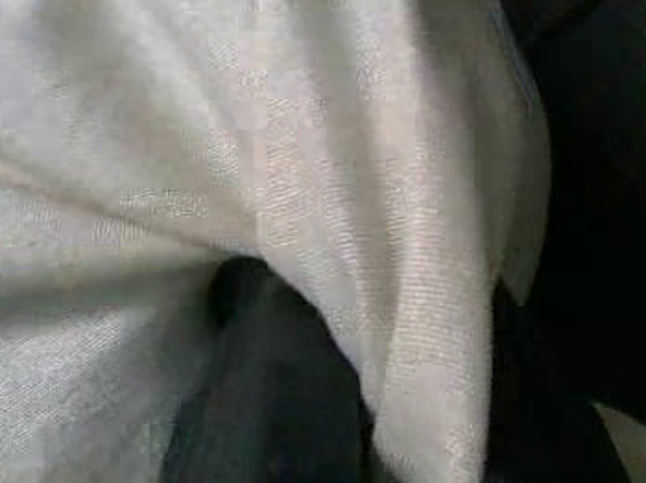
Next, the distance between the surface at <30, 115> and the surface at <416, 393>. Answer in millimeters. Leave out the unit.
51
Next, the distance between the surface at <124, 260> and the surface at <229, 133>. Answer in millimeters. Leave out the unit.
18
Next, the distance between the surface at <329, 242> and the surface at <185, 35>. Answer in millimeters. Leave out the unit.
32
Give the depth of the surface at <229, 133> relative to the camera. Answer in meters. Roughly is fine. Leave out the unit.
0.08
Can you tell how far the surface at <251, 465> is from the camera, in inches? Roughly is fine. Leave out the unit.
2
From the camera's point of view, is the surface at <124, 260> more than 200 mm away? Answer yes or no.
no
